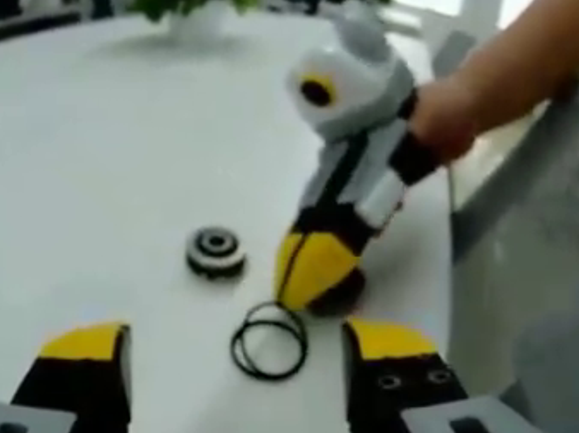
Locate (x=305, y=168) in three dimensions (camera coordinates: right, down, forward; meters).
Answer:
(0.018, -0.051, 0.392)

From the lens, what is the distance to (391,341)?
0.10 m

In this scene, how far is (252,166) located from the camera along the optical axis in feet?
1.24

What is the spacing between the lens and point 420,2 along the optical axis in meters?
3.96

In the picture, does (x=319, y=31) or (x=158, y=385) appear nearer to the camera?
(x=158, y=385)

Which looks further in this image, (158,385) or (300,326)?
(300,326)

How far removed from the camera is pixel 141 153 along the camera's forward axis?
364 millimetres

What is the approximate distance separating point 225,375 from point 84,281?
0.380 ft

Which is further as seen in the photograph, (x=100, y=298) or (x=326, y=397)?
(x=100, y=298)

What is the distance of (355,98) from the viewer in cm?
21.8

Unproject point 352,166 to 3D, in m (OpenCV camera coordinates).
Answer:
(0.044, -0.034, 0.251)

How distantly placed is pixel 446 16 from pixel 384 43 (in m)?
4.91

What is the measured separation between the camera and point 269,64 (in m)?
0.73

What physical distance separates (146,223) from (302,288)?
0.487 ft

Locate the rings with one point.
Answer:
[268, 339]

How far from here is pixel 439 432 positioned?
0.06m

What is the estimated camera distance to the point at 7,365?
153 mm

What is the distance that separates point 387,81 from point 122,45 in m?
0.78
